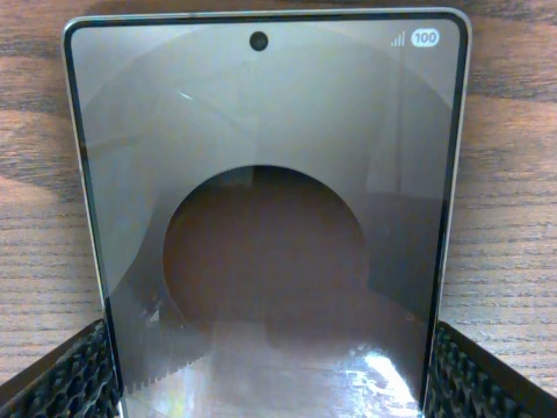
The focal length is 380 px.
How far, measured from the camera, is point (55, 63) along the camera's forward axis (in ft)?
0.263

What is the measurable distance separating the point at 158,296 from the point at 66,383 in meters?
0.024

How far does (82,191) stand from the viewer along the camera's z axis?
8.8cm

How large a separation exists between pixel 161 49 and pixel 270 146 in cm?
2.8

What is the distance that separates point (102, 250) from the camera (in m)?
0.085

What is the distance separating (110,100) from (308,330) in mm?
66

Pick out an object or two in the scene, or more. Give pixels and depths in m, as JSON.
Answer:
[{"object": "phone", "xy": [268, 174], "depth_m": 0.079}]

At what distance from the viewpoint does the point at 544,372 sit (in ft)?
0.325

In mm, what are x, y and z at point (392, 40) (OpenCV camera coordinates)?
(22, -32, 71)

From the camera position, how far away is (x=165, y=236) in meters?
0.083

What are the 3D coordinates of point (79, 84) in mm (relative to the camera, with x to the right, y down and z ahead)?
(-40, -25, 75)

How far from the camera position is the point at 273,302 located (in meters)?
0.088

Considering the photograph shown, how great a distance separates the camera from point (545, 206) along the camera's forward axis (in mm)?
86

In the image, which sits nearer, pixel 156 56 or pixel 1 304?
pixel 156 56

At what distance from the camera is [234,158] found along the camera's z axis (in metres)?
0.078

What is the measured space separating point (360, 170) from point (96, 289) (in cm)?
7.1
